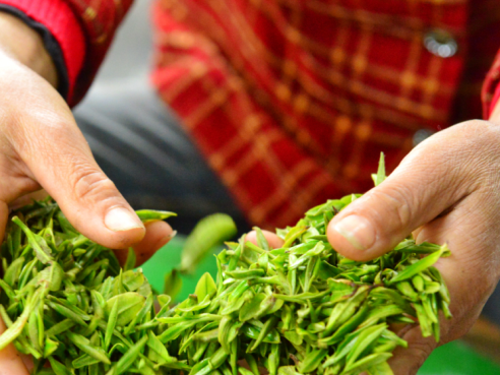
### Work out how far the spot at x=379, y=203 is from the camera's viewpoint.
346 mm

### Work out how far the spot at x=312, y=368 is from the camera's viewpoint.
364 mm

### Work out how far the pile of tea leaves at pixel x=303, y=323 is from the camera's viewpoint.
365 mm

